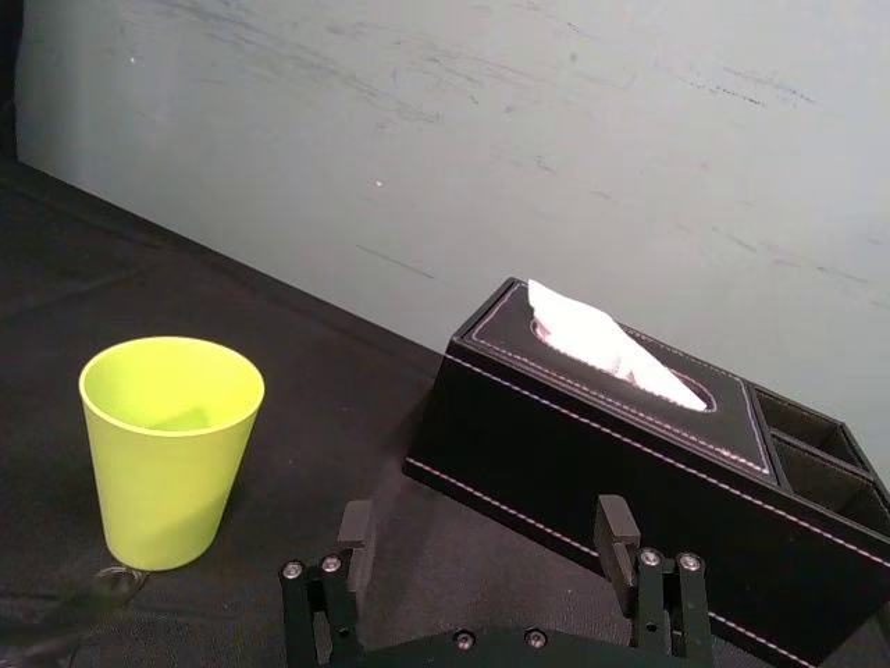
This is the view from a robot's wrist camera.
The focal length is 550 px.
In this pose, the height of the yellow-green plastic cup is 8 centimetres.
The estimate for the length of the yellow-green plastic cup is 9 centimetres.
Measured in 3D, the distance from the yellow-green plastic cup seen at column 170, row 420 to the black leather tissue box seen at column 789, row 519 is 29 centimetres.
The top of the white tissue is 11 centimetres above the table.
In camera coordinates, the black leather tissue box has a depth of 25 centimetres.
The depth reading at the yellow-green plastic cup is 24 centimetres.
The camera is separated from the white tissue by 31 centimetres.
